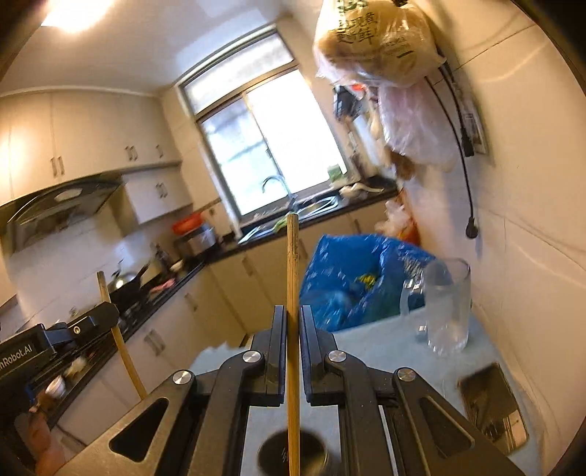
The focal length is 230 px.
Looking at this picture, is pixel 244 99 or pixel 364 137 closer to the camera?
pixel 364 137

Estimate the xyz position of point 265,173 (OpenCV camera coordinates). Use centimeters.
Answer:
(-21.6, -73.7, 197.1)

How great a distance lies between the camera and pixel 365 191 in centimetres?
129.2

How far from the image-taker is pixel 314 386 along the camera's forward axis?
66 millimetres

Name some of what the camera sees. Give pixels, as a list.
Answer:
- light bamboo chopstick (292, 264)
- clear glass jug (445, 308)
- flat black phone (493, 410)
- dark cup (274, 452)

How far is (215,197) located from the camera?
200.0 cm

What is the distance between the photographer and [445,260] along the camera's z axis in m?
0.295

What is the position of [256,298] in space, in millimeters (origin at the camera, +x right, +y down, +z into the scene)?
(-242, 342, 1673)

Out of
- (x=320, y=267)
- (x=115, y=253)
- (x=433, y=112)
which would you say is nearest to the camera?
(x=433, y=112)

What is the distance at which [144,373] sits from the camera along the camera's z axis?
2.817ft

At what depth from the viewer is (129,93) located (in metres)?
1.272

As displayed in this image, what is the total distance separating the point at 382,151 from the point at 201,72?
2.118 meters

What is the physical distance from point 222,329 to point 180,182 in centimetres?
142.3

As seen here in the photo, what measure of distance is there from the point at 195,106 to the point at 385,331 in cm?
247.9

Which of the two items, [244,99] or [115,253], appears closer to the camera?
[115,253]

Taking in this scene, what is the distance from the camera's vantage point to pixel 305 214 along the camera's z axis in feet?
4.958

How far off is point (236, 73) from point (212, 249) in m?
1.730

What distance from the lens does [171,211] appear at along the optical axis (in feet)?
5.775
